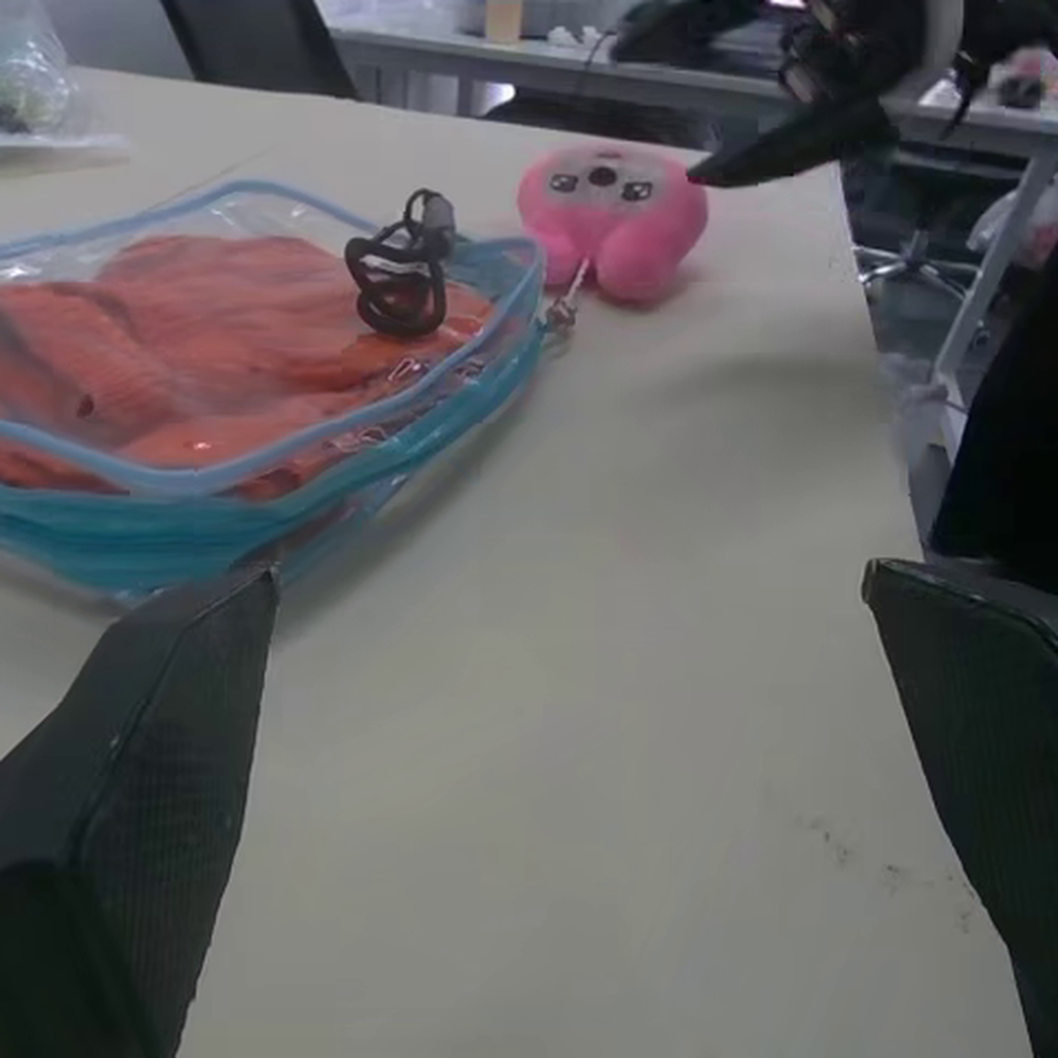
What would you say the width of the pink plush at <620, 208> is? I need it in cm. 9.4cm
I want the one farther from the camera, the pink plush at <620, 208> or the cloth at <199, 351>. the pink plush
